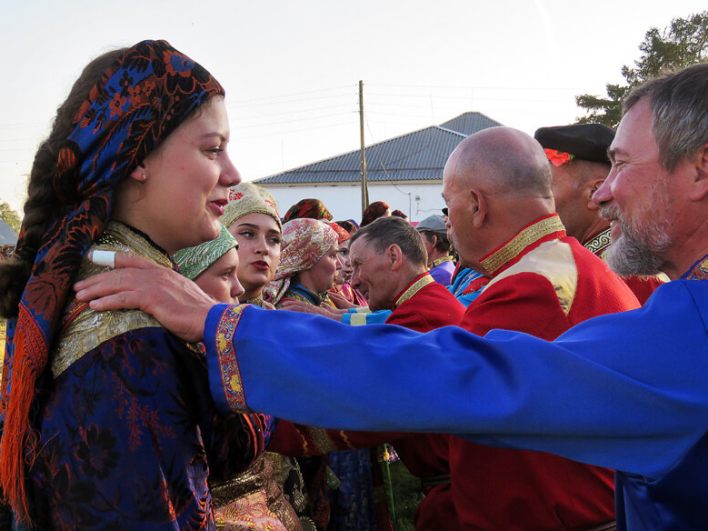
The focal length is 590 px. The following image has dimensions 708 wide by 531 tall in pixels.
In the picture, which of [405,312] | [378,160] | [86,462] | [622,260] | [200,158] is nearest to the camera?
[86,462]

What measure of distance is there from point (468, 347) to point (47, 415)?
116 cm

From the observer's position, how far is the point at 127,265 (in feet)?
5.50

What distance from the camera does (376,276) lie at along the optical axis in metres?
4.39

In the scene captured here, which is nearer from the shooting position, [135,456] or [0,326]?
[135,456]

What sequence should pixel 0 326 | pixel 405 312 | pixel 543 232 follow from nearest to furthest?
1. pixel 543 232
2. pixel 405 312
3. pixel 0 326

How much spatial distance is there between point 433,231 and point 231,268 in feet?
18.3

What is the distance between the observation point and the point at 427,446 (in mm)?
3228

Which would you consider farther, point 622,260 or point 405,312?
point 405,312

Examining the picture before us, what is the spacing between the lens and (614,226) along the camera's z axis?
2.93 m

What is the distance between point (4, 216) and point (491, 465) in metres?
69.4

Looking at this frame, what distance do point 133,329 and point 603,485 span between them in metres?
1.87

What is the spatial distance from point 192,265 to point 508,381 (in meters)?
1.60

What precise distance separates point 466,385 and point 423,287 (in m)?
2.47

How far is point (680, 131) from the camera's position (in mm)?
1855

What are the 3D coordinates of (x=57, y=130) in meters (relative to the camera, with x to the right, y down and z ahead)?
(-0.90, -0.41, 1.77)

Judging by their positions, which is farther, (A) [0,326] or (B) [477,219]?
(A) [0,326]

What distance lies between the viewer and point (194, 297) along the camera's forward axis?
5.79ft

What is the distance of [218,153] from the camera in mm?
1889

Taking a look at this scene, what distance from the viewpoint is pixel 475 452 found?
240 centimetres

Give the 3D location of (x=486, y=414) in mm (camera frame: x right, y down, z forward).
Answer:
(358, 401, 1588)

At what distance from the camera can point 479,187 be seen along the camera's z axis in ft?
9.59

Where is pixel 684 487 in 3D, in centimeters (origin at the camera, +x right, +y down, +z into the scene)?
(89, 59, 158)
